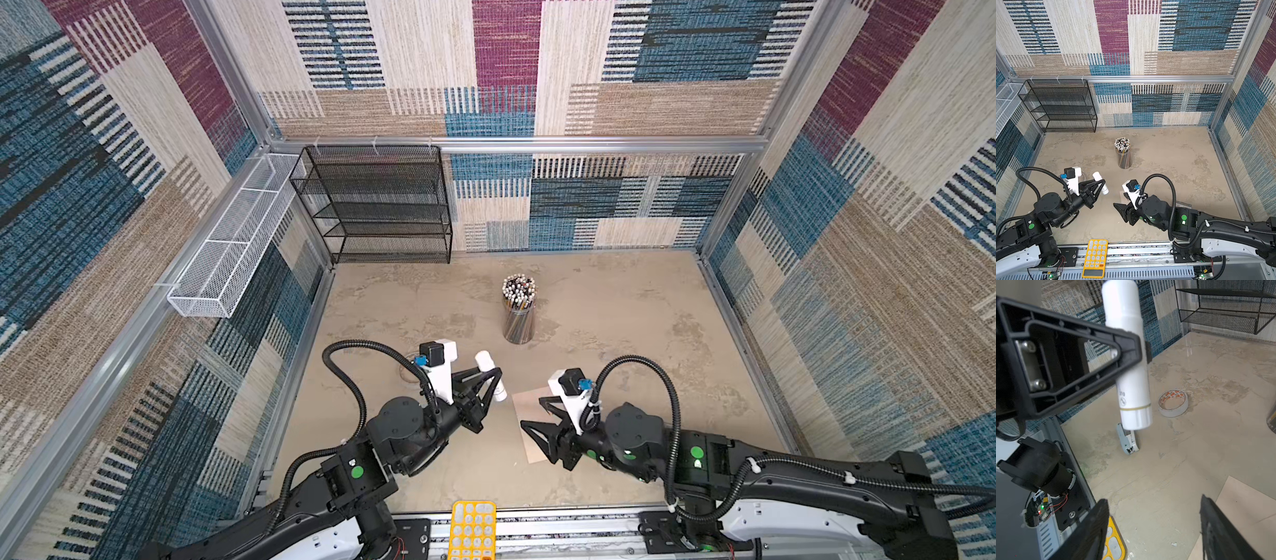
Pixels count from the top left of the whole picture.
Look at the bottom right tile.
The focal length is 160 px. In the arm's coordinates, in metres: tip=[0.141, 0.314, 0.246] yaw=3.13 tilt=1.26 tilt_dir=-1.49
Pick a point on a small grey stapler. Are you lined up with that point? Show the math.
Small grey stapler: pixel (1128, 441)
Where the gripper would land if lowered vertically: (1191, 558)
Gap right in the picture ≈ -0.121 m
Gap up in the picture ≈ 0.220 m
Picture right, in the arm's axes = (cos(yaw), sin(yaw)) = (cos(3.13), sin(3.13)) = (-1.000, 0.012)
Picture up, in the arm's axes = (-sin(yaw), cos(yaw)) = (-0.012, -1.000)
Move = gap right × picture right + gap up × picture up = -0.121 × (-1.000, 0.012) + 0.220 × (-0.012, -1.000) = (0.118, -0.221) m
New position = tip + move = (0.141, 0.314) + (0.118, -0.221) = (0.259, 0.093) m
Distance to move = √(0.118² + (-0.221)²) = 0.251 m
Lined up (within 0.02 m)? 0.251 ≥ 0.02, so no
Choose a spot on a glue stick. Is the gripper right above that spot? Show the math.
Glue stick: pixel (1129, 377)
Where the gripper would land if lowered vertically: (1191, 558)
Gap right in the picture ≈ -0.004 m
Gap up in the picture ≈ 0.065 m
Picture right, in the arm's axes = (cos(yaw), sin(yaw)) = (cos(3.13), sin(3.13)) = (-1.000, 0.012)
Picture up, in the arm's axes = (-sin(yaw), cos(yaw)) = (-0.012, -1.000)
Move = gap right × picture right + gap up × picture up = -0.004 × (-1.000, 0.012) + 0.065 × (-0.012, -1.000) = (0.003, -0.065) m
New position = tip + move = (0.141, 0.314) + (0.003, -0.065) = (0.144, 0.249) m
Distance to move = √(0.003² + (-0.065)²) = 0.065 m
Lined up (within 0.02 m)? 0.065 ≥ 0.02, so no
